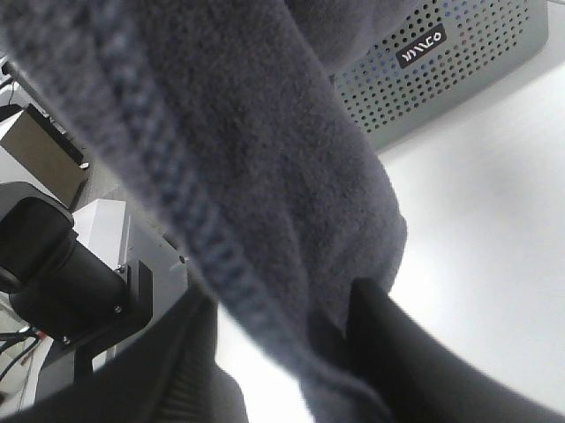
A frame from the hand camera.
[request] Estimate depth: the point at column 486, row 21. Roughly is fine. Answer in a sentence.
[reply] Along the camera's viewing axis, the point at column 486, row 21 is 0.42 meters out.
[request] Determine the distance from the point at column 555, row 354 to the point at column 563, row 99. Roughly is fine. Answer in a sentence.
[reply] The distance from the point at column 555, row 354 to the point at column 563, row 99 is 0.24 meters.
[request] Depth comparison between the point at column 403, row 213 and the point at column 423, row 305: which is farther? Answer in a sentence.
[reply] When the point at column 403, row 213 and the point at column 423, row 305 are compared by camera distance, the farther is the point at column 403, row 213.
[request] How far is the point at column 403, row 213 from the point at column 474, row 237? Roughly is fine. Answer in a sentence.
[reply] Measured point to point, the point at column 403, row 213 and the point at column 474, row 237 are 0.07 meters apart.
[request] What depth does the camera see the point at column 563, row 99 at? Roughly is fine. Answer in a sentence.
[reply] The point at column 563, row 99 sits 0.41 meters from the camera.
[request] Quick one: depth of the point at column 555, row 354? Roughly is fine. Answer in a sentence.
[reply] The z-distance from the camera to the point at column 555, row 354 is 0.29 meters.
